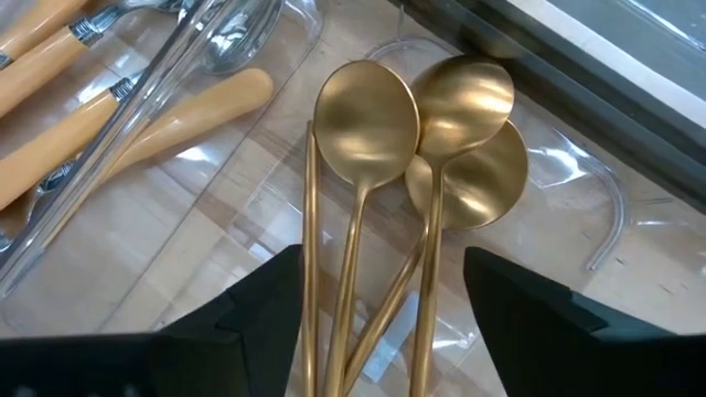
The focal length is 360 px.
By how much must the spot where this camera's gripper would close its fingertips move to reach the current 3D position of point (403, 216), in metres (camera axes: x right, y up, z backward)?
(0.008, 0.010, -0.049)

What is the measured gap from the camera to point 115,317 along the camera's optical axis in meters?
0.171

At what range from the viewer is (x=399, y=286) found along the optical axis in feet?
0.499

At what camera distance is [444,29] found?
6.35 inches

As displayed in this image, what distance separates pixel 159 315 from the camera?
0.554 feet

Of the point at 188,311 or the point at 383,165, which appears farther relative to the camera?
the point at 188,311

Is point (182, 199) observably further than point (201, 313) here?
Yes

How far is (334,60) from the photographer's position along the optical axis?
0.553 feet

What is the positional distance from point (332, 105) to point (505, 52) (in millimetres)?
77

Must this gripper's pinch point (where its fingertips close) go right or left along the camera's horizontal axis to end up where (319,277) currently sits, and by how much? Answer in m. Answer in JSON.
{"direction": "left", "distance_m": 0.029}

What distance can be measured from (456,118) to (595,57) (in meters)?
0.064

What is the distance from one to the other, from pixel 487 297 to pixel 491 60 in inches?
4.05

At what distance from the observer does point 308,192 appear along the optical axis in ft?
0.522

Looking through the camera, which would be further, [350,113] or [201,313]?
[350,113]

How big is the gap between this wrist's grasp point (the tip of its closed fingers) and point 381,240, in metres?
0.050

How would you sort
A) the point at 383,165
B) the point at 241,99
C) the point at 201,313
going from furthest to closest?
the point at 241,99, the point at 383,165, the point at 201,313

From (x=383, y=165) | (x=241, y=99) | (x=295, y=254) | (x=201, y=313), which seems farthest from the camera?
(x=241, y=99)

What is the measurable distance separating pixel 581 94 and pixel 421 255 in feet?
0.309

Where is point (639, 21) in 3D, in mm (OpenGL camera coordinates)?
(127, 80, -160)

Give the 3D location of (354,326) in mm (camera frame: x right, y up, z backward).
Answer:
(-2, -57, -158)

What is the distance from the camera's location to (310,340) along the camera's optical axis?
15.5 cm

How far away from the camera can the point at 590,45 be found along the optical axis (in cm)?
14.4

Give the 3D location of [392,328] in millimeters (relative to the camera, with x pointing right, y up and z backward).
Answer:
(14, -58, -158)

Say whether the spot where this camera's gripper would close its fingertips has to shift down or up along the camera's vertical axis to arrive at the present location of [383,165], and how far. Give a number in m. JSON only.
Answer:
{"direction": "up", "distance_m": 0.031}

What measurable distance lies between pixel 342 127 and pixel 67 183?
9.1 cm

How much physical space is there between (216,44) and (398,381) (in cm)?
17.1

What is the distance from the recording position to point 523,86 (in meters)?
0.158
